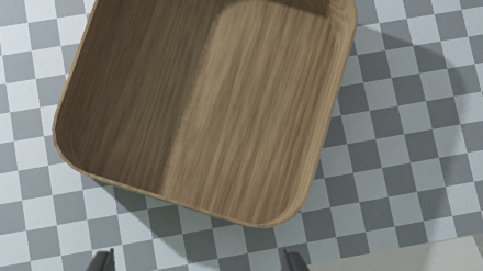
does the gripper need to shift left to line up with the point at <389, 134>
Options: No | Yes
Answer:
No
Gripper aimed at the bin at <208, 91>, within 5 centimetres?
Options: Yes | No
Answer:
Yes
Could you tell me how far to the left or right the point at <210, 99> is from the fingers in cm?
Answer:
right: 0.8 centimetres
